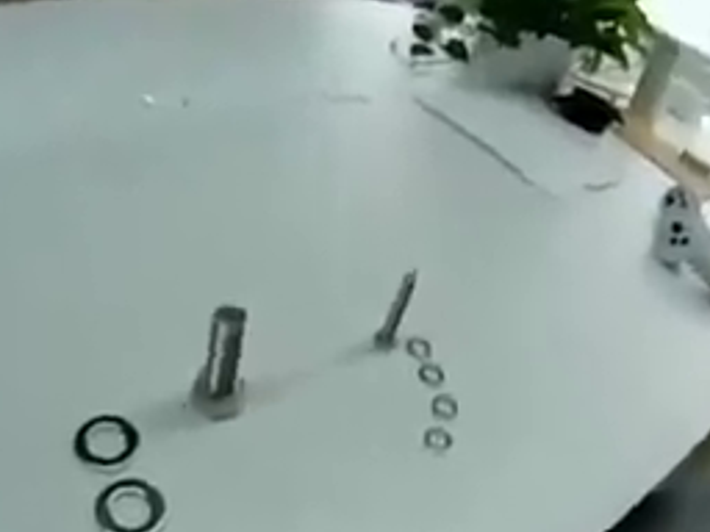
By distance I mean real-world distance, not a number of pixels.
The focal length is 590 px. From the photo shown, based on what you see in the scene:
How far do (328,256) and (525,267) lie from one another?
19.6 cm

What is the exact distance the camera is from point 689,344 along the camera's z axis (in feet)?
1.75

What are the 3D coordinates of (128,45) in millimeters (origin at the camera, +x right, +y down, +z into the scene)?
(-316, -335, 775)

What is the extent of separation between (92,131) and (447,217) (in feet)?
1.20

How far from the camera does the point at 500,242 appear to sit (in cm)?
56.2

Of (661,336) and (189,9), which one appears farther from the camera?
(189,9)

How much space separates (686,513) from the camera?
349 mm

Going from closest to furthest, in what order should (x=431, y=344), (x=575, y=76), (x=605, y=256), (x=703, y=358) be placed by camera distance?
(x=431, y=344) → (x=703, y=358) → (x=605, y=256) → (x=575, y=76)

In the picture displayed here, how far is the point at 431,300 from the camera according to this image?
1.501ft

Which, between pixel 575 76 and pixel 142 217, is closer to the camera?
pixel 142 217

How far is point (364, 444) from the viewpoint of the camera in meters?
0.33

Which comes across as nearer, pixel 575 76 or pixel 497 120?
pixel 497 120

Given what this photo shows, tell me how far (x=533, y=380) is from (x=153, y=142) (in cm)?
41.1

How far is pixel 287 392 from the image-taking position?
348 millimetres

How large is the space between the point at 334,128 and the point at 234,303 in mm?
335

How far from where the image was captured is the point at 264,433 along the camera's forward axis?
319mm

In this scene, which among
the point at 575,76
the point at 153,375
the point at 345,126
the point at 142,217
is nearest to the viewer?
the point at 153,375

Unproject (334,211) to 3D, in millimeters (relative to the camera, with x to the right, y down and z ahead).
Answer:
(-18, -48, 524)

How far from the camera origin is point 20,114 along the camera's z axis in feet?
1.81

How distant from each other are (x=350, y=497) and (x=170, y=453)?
10.1cm

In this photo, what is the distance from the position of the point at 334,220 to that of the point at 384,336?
14.8 cm

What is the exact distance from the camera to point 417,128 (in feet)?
2.42

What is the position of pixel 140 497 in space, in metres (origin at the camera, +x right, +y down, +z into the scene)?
(-0.108, 0.116, 0.266)
